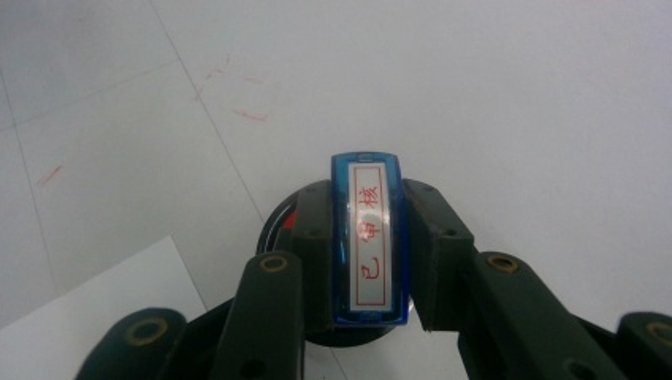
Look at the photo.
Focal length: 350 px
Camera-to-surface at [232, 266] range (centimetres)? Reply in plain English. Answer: About 15.2 centimetres from the camera.
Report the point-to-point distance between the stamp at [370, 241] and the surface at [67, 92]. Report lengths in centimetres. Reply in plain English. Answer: Roughly 20.0 centimetres in a straight line.
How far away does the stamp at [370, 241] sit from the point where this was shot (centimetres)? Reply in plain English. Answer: It's roughly 8.5 centimetres from the lens.
